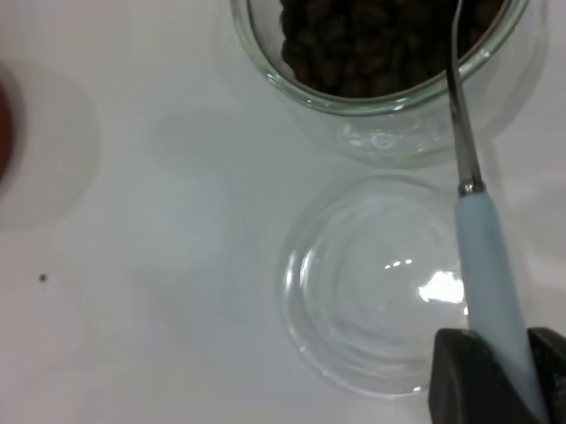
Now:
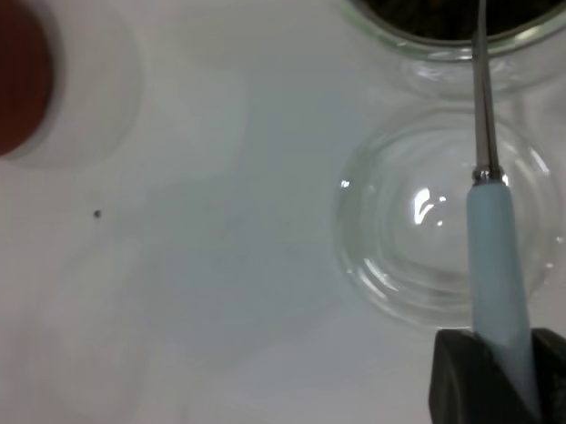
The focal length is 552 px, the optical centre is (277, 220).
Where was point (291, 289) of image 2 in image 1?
[240, 364]
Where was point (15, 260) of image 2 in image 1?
out of view
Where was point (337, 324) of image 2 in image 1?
[286, 398]
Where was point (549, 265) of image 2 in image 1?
hidden
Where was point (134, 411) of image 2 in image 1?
out of view
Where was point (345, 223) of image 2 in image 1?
[291, 292]
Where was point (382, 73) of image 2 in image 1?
[319, 147]
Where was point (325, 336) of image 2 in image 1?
[275, 412]
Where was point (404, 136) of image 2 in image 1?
[343, 204]
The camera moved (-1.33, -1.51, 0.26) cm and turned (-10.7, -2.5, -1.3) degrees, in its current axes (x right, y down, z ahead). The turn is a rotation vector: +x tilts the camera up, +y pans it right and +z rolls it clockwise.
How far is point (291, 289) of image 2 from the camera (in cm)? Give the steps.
In image 1: (240, 364)
Lens distortion: small
Corrected for the turn = (240, 364) rotated by (10.7, 2.5, 1.3) degrees = (263, 257)
Disparity in y = 257 − 289 = -32 px
Pixels from centre = 257 − 220 = 37 px
Depth = (focal length × move down − pixels from centre × move ahead) ÷ disparity = (552 × (-1.51) − 37 × 0.26) ÷ (-32) = (-833.52 − 9.62) ÷ (-32) = -843.14 ÷ (-32) = 26.3 cm
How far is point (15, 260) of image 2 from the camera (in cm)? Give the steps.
In image 1: out of view, so can't triangulate
Depth by eye ≈ 31.9 cm
